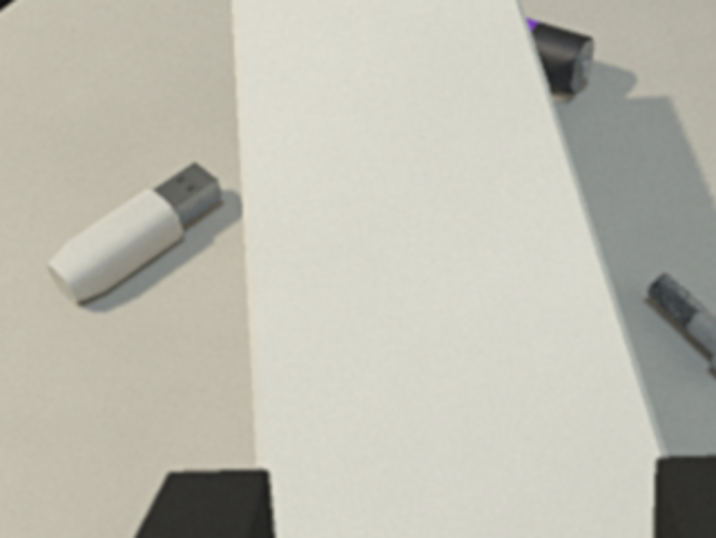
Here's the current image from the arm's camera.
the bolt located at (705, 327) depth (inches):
8
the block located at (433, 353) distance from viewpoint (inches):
7
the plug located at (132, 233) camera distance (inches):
9
